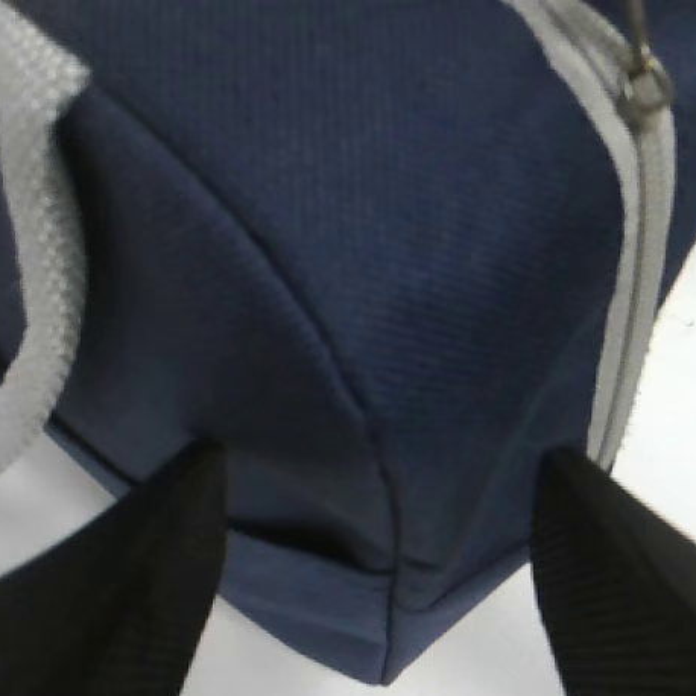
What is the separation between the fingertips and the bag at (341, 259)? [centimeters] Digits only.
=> 5.5
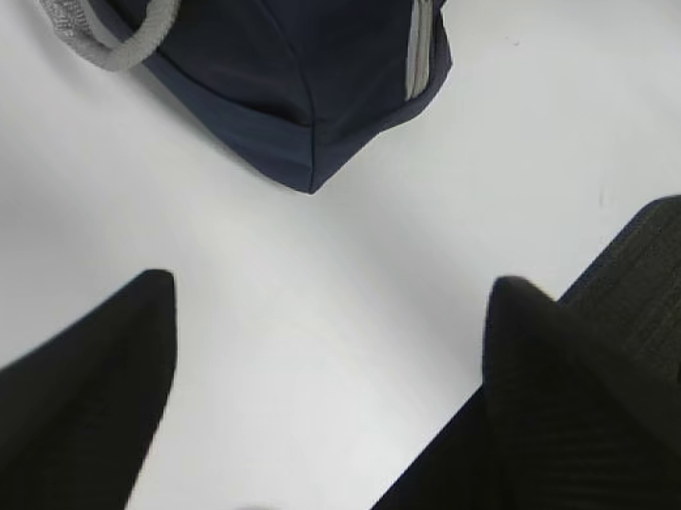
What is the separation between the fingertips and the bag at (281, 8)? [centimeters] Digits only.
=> 13.3
